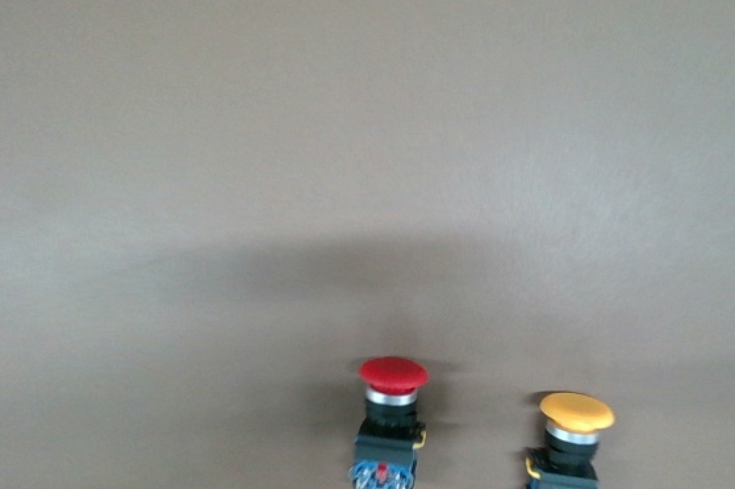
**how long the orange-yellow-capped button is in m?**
0.039m.

